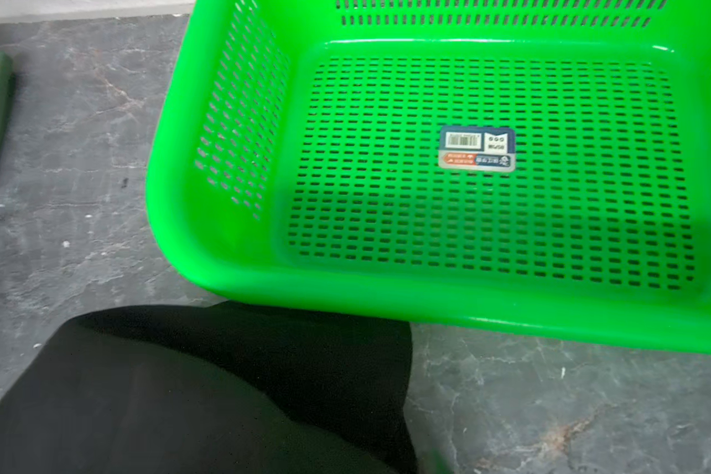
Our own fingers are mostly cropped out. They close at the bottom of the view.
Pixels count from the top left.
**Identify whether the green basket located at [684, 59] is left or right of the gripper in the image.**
right

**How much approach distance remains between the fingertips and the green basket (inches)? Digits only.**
9.2

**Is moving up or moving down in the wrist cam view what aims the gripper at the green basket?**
up

